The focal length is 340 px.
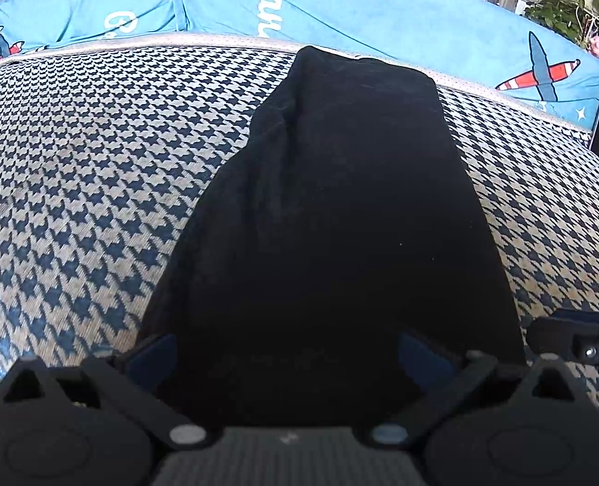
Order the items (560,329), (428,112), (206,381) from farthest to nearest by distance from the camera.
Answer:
(428,112), (206,381), (560,329)

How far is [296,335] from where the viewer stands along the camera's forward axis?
16.9 cm

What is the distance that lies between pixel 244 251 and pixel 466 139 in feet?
0.975

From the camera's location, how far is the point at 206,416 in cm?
13.8

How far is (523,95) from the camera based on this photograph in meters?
0.469

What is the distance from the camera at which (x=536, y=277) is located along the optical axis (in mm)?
215

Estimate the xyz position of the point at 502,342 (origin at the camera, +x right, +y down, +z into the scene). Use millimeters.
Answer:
(120, 58, 170)

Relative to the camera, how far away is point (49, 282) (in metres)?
0.173

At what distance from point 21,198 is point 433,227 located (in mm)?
333

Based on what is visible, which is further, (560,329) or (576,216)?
(576,216)

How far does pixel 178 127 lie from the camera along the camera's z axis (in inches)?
12.15

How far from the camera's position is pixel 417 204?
0.240 meters

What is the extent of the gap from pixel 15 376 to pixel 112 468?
0.157ft

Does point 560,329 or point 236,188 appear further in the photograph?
point 236,188

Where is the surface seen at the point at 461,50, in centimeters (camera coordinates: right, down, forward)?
(27.0, -32.0, 45.6)

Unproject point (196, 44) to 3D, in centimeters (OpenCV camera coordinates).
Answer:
(-16.5, -32.6, 47.1)

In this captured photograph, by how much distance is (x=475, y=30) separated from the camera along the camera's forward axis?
434 millimetres

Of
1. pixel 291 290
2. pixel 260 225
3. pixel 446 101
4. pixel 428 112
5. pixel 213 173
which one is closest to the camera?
pixel 291 290

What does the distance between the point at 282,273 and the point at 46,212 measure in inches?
7.61

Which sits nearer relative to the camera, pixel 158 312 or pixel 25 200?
pixel 158 312

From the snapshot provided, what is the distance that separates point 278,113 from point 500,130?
0.304m

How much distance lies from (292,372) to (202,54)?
0.464m

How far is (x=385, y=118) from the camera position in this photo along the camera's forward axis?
30.6cm
